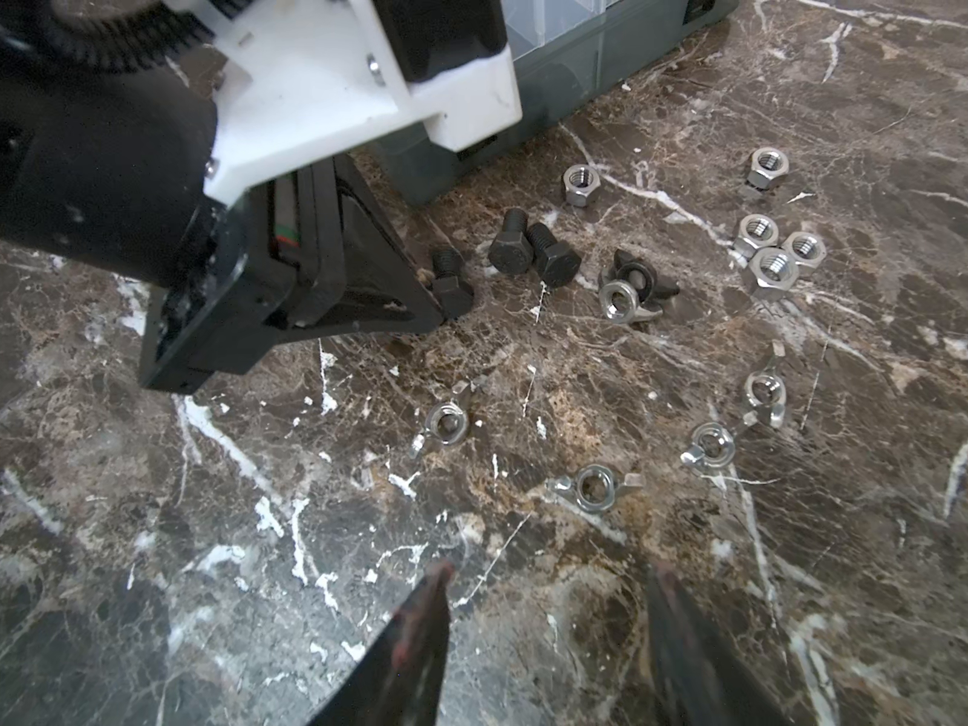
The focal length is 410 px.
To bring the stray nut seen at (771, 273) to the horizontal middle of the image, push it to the left.
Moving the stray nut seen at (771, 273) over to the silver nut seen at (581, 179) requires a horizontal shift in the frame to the left.
